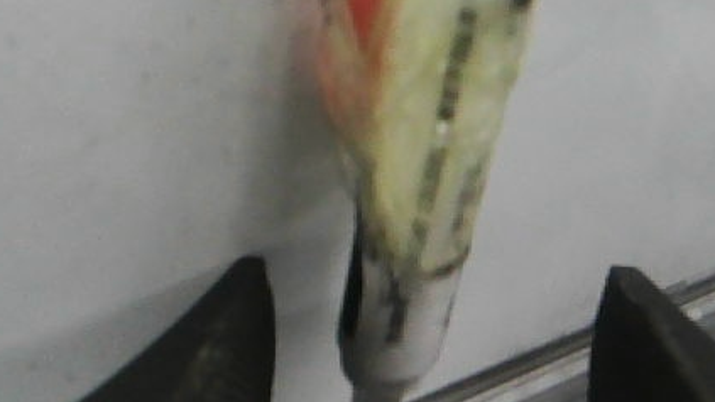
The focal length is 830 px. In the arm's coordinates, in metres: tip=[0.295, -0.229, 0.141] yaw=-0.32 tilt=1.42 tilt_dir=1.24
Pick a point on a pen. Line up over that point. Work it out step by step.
Pen: at (462, 51)
Where the gripper would land: (434, 321)
Error right in the image ≈ -0.004 m
Error up in the image ≈ -0.007 m (as if seen from straight overhead; perspective puts the point's pixel above the landing spot)
Image right, in the arm's axes = (cos(yaw), sin(yaw)) = (cos(-0.32), sin(-0.32)) = (0.949, -0.315)
Image up, in the arm's axes = (-sin(yaw), cos(yaw)) = (0.315, 0.949)
Move = error right × image right + error up × image up = -0.004 × (0.949, -0.315) + (-0.007) × (0.315, 0.949) = (-0.006, -0.005) m
New position = tip + move = (0.295, -0.229) + (-0.006, -0.005) = (0.289, -0.234) m
Distance to move = √((-0.006)² + (-0.005)²) = 0.008 m
Already lined up (within 0.02 m)? 0.008 < 0.02, so yes
